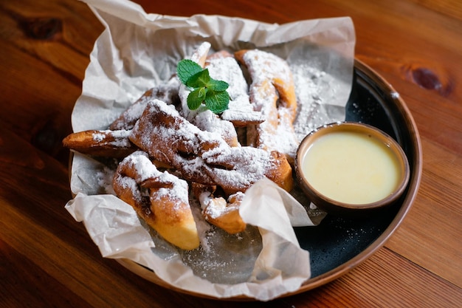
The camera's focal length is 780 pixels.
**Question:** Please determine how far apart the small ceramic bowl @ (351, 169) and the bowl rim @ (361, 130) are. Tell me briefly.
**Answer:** About 1.4 inches apart.

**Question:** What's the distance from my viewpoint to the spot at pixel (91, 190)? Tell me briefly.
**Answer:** About 21.8 inches from the camera.

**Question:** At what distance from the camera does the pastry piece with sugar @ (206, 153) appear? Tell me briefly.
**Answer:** Looks like 20.9 inches.

